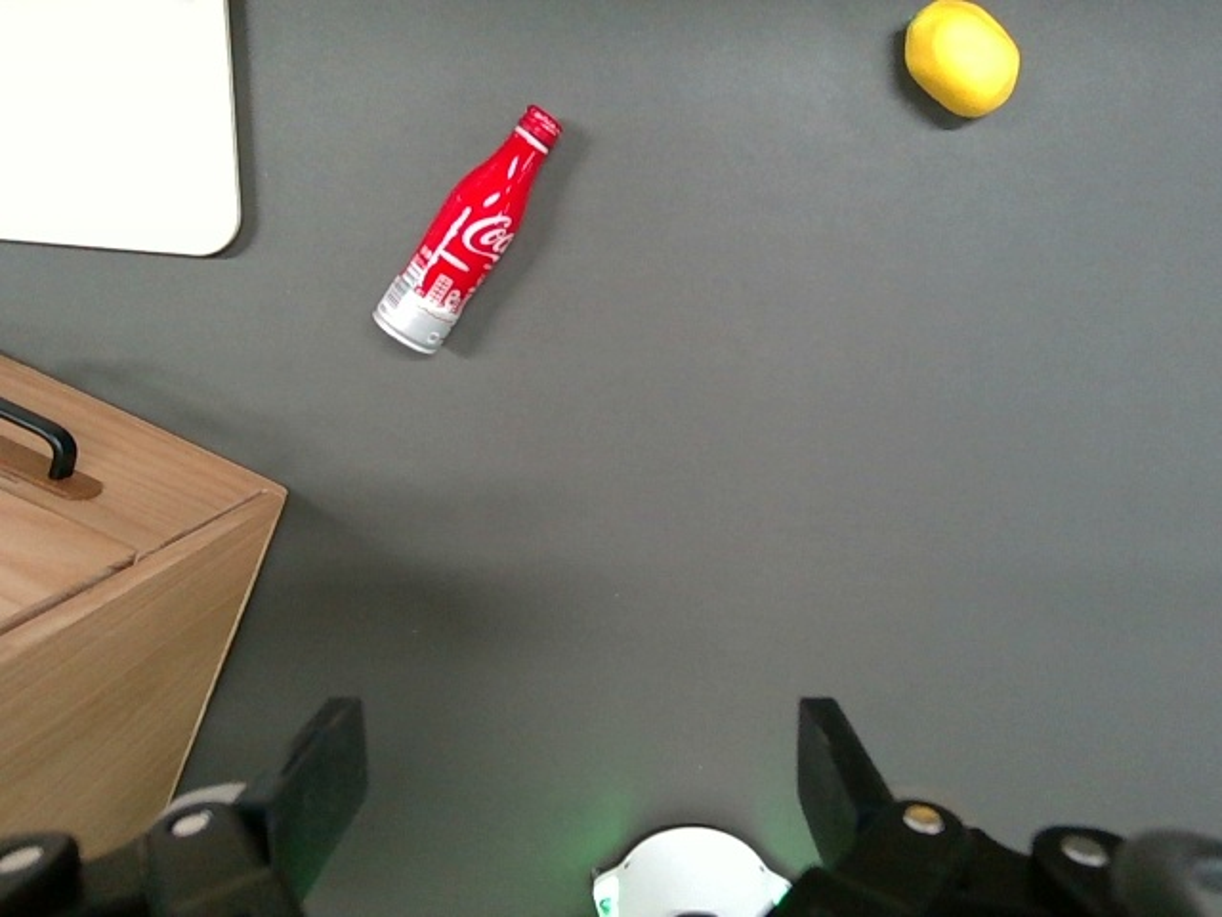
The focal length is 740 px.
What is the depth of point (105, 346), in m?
0.577
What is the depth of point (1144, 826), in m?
0.658
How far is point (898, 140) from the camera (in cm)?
51.9
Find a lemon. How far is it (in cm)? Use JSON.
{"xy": [961, 60], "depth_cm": 47.1}
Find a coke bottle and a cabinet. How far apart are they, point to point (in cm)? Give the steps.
Coke bottle: at (468, 230), depth: about 50.1 cm
Cabinet: at (105, 612), depth: about 40.7 cm
Gap in the image plane: about 30.4 cm
Depth gap = 50.1 - 40.7 = 9.4 cm
Distance = sqrt(gap in the image plane^2 + depth gap^2) = sqrt(30.4^2 + 9.4^2) = 31.8 cm
